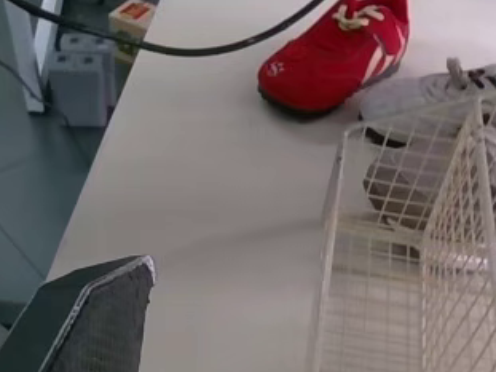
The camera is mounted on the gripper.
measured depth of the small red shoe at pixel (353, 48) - 0.51 m
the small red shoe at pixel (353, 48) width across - 0.07 m
